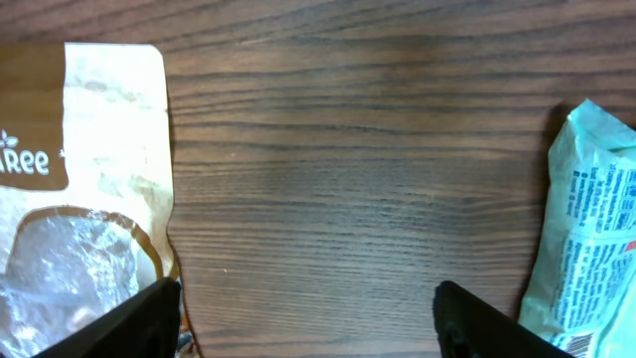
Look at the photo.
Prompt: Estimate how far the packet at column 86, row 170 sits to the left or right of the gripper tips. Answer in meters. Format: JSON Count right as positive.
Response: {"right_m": -0.125}

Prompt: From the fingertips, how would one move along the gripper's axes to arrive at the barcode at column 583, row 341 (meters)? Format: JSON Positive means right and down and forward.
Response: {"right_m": 0.121, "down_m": 0.056, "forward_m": 0.030}

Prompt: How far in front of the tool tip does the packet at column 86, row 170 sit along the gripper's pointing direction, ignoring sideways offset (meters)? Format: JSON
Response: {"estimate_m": 0.087}

